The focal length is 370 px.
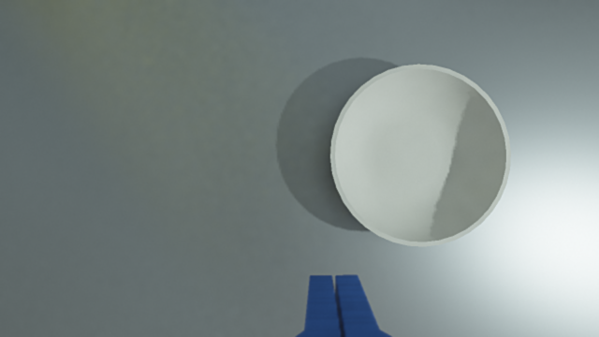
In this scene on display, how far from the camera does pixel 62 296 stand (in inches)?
10.25

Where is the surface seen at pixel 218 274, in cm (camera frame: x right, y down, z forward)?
(-5.8, 7.6, 26.4)

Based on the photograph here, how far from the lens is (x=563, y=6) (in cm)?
27.7

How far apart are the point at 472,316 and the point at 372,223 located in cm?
11.0

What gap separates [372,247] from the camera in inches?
10.56

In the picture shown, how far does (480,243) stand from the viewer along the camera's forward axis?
271mm

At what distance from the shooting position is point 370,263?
26.8 centimetres

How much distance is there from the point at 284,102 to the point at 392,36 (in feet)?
0.307

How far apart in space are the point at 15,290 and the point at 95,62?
6.76 inches

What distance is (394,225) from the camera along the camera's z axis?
253mm

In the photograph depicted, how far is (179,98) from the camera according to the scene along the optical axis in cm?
26.6

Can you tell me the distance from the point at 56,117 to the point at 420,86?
0.851 ft

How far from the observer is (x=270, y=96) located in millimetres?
268

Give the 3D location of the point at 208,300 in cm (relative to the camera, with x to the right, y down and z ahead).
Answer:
(-6.6, 9.4, 26.4)
